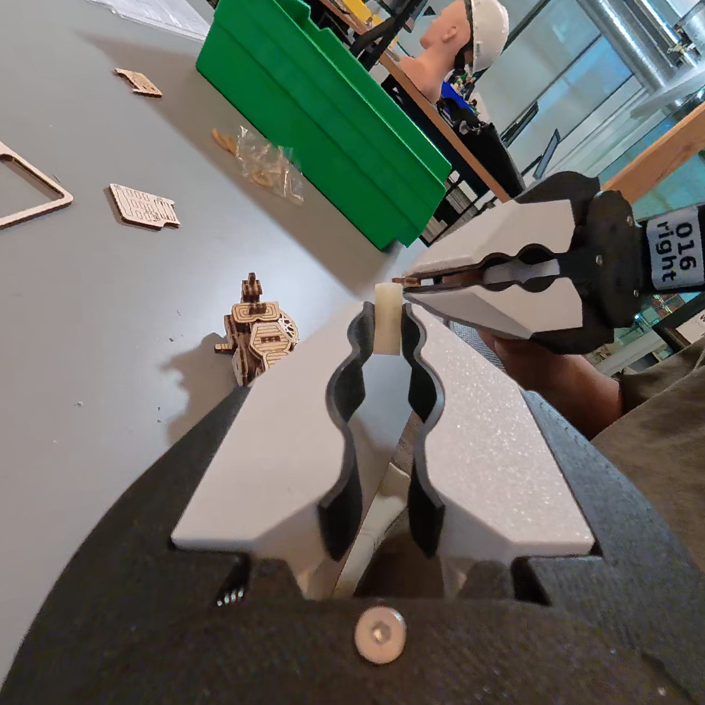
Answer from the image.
### What distance separates the surface at <680, 392> from the camera?
10.2 inches.

### What distance separates the surface at <681, 107> from the camera?
158.9 inches.

### What distance separates the pale cream waxy block at <386, 320> from the camera?
5.5 inches.

### What distance separates the surface at <505, 443> from the camera?
3.1 inches.

### What distance separates the surface at <73, 355> from the camera?
7.0 inches.

### What distance separates the surface at <226, 355> from the camera?
9.2 inches.

### does the surface at <314, 484> sit closer to the lens than the surface at <416, 590> does
Yes.

### Using depth, how far is the pale cream waxy block at <386, 320> from the surface at <226, 355>?
4.8 inches.

